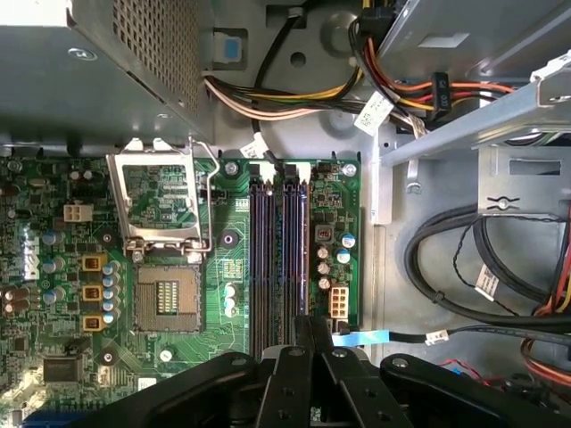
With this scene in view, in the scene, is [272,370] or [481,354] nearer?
[272,370]

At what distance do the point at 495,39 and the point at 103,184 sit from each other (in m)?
0.222

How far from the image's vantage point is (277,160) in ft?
0.689

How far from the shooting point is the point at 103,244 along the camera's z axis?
0.216 m

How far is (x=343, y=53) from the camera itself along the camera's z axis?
0.225 meters

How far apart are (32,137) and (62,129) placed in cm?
4.1

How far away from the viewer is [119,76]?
102 mm

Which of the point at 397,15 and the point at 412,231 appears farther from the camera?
the point at 412,231

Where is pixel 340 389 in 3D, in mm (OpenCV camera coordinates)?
(14, 45, 93)

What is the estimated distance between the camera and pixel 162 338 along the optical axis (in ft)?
0.720

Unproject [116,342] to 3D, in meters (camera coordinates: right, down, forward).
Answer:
(-0.106, 0.078, 0.219)

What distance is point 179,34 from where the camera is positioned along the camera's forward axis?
0.494 ft

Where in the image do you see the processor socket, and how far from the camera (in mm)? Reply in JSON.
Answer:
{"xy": [165, 298], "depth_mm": 218}

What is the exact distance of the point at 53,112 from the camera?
14.3cm

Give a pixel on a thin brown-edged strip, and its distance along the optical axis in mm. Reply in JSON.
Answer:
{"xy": [303, 251], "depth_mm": 206}

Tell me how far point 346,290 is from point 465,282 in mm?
77

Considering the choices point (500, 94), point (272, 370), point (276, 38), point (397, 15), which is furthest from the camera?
point (276, 38)

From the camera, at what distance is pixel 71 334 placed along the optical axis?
0.219m
